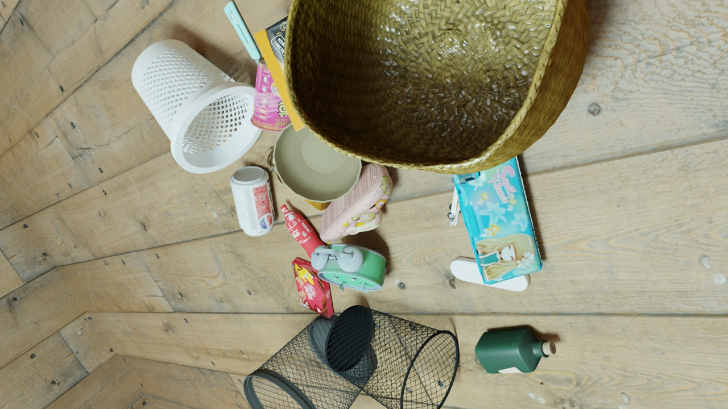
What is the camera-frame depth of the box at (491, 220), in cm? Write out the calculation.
Opposite edges: (487, 169), (513, 278)
Real span parallel to the image plane: about 16.4 cm
Apparent span = sqrt((513 - 487)^2 + (278 - 169)^2) = 112 px
Focal length: about 520 px
Distance = focal length * real span / apparent span = 520 * 16.4 / 112 = 76.1 cm
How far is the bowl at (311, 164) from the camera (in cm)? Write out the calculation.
Opposite edges: (274, 144), (350, 189)
Real span parallel to the image plane: about 15.1 cm
Apparent span = sqrt((350 - 274)^2 + (189 - 144)^2) = 88 px
Distance = focal length * real span / apparent span = 520 * 15.1 / 88 = 89.2 cm
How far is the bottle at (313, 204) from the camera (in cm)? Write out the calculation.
Opposite edges: (266, 151), (324, 209)
Real span parallel to the image plane: about 15.5 cm
Apparent span = sqrt((324 - 266)^2 + (209 - 151)^2) = 82 px
Distance = focal length * real span / apparent span = 520 * 15.5 / 82 = 98.3 cm
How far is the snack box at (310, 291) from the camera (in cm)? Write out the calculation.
Opposite edges: (296, 258), (330, 317)
Real span parallel to the image plane: about 15.5 cm
Apparent span = sqrt((330 - 296)^2 + (317 - 258)^2) = 68 px
Distance = focal length * real span / apparent span = 520 * 15.5 / 68 = 118.5 cm
